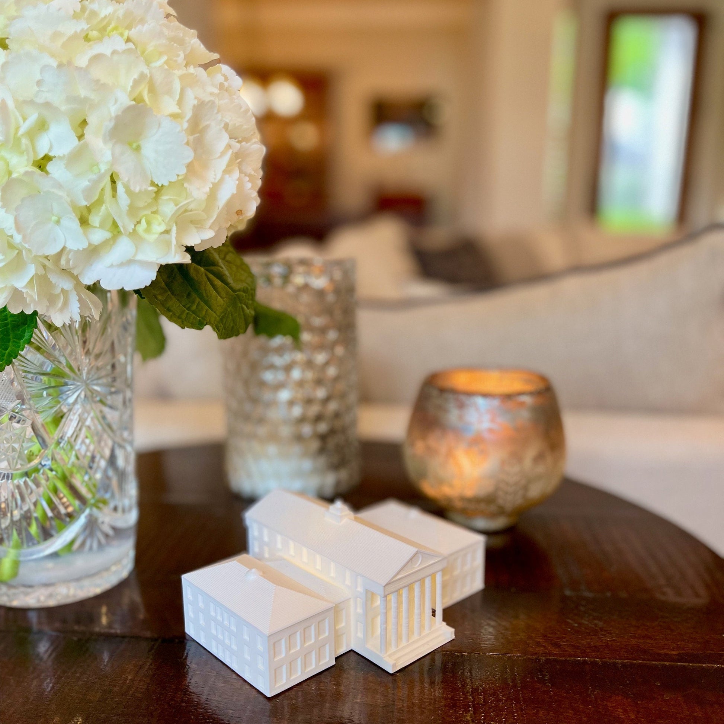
Tell me the distance between the camera and the white building figurine at (x=328, y=590).
The depth is 0.507 meters.
What's the grasp width for the gold votive candle holder at (x=485, y=444)?
It's about 0.093 meters across.
What does the mercury glass cylinder vase at (x=296, y=384) measure lengthwise?
I'd say 0.147 meters.
Measured side to side, is the mercury glass cylinder vase at (x=296, y=384) larger than 0.06 meters? (Y/N)
Y.
